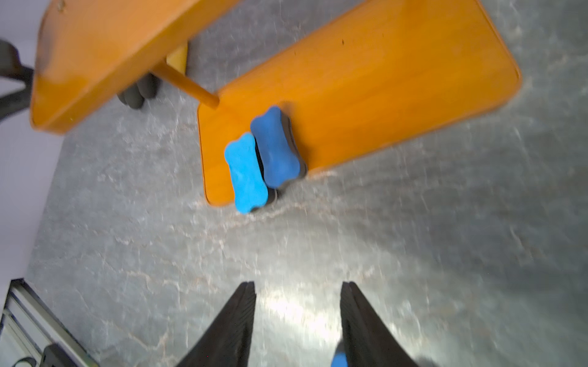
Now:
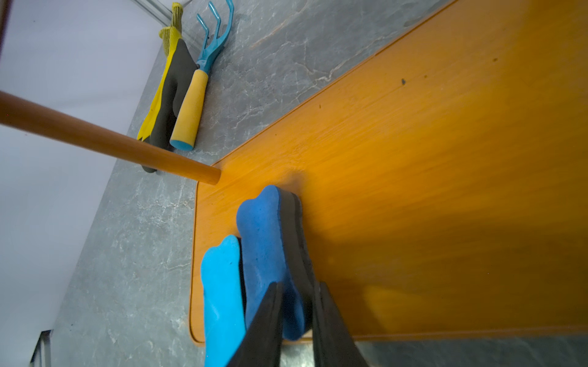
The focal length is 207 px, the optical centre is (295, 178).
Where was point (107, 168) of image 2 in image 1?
hidden
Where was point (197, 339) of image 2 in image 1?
[216, 205]
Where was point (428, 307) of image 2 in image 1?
[350, 136]
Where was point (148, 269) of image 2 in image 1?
[154, 183]
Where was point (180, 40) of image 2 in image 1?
out of view
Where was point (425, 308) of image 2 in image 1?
[349, 136]
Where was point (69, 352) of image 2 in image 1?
[67, 275]
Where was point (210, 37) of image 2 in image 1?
out of view
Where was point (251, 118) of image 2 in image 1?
[240, 56]
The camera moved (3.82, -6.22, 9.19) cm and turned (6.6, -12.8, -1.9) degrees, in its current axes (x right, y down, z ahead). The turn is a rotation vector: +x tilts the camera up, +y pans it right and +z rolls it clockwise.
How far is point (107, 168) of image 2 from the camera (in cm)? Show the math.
Match in image 1: hidden, so can't triangulate
Depth ≈ 45.8 cm
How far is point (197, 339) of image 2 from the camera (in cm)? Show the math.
Match in image 1: (216, 205)
Lens distortion: small, but non-square pixels can throw off triangulation
Depth ≈ 16.5 cm
